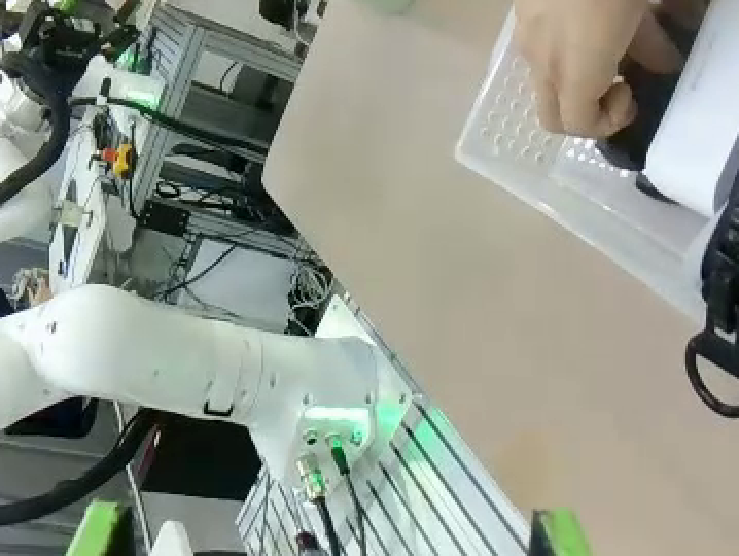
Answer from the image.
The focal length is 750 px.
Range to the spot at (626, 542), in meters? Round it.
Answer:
Its depth is about 0.42 meters.
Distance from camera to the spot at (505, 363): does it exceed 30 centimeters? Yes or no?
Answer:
Yes
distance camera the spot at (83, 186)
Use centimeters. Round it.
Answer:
I'd estimate 211 centimeters.
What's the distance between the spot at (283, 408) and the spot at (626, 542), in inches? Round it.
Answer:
They're about 16 inches apart.
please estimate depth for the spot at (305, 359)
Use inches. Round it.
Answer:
The depth is 30 inches.
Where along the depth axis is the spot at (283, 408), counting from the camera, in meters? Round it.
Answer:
I'd say 0.74 meters.
